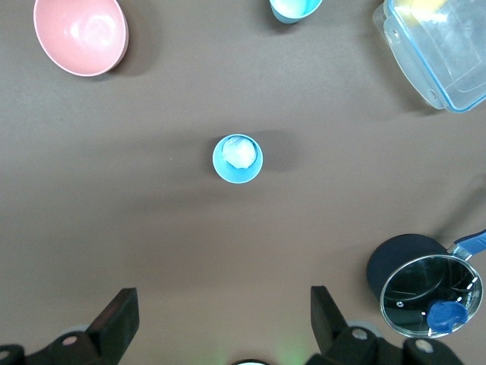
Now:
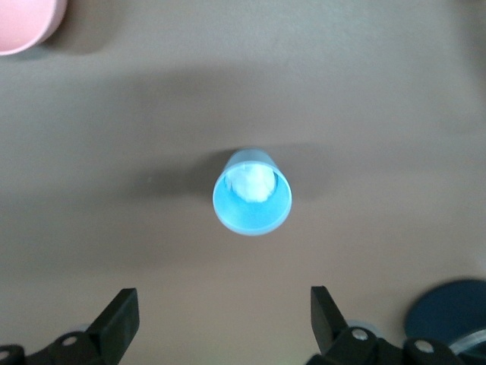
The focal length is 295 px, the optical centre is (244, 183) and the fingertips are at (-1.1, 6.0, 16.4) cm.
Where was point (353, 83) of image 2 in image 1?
[304, 88]
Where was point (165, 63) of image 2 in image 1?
[183, 79]
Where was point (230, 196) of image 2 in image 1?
[225, 164]
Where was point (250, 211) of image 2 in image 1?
[239, 173]
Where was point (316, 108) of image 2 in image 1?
[280, 106]
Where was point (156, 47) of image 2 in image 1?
[177, 70]
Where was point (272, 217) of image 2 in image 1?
[252, 174]
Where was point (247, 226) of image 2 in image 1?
[237, 181]
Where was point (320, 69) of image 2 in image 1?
[281, 80]
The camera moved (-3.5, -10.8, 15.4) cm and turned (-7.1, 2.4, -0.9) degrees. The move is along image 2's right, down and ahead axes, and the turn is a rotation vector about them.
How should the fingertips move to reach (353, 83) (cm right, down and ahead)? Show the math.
In image 1: (304, 88)
Lens distortion: small
With the camera's turn undone = (304, 88) rotated by (7.1, -2.4, 0.9) degrees = (296, 48)
Parallax in x = 296 - 353 = -57 px
Pixels from centre = 296 - 244 = 52 px
Depth = (focal length * move right - pixels from centre * move ahead) / parallax = (295 * (-3.5) - 52 * 15.4) / (-57) = (-1032.5 - 800.8) / (-57) = -1833.3 / (-57) = 32.2 cm
Right of the camera = (x - centre x) * depth / focal length = (353 - 244) * 32.2 / 295 = 11.9 cm
Down from the camera = (y - centre y) * depth / focal length = (83 - 183) * 32.2 / 295 = -10.9 cm
From the fingertips = (right, down, depth) - fingertips = (11.9, -10.9, 32.2) - (-1.1, 6.0, 16.4) = (13.0, -16.9, 15.8) cm
Would closing now pinch that exact spot? no
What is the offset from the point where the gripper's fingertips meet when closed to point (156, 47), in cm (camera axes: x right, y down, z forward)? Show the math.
In image 1: (177, 70)
Lens distortion: small
With the camera's turn undone = (177, 70) rotated by (7.1, -2.4, 0.9) degrees = (162, 23)
Parallax in y = 23 - 47 = -24 px
Pixels from centre = 23 - 183 = -160 px
Depth = (focal length * move down - pixels from centre * move ahead) / parallax = (295 * (-10.8) - (-160) * 15.4) / (-24) = (-3186 - (-2464)) / (-24) = -722 / (-24) = 30.1 cm
Right of the camera ≈ -9.2 cm
Down from the camera ≈ -14.1 cm
From the fingertips = (right, down, depth) - fingertips = (-9.2, -14.1, 30.1) - (-1.1, 6.0, 16.4) = (-8.1, -20.1, 13.7) cm
Would closing now pinch that exact spot? no
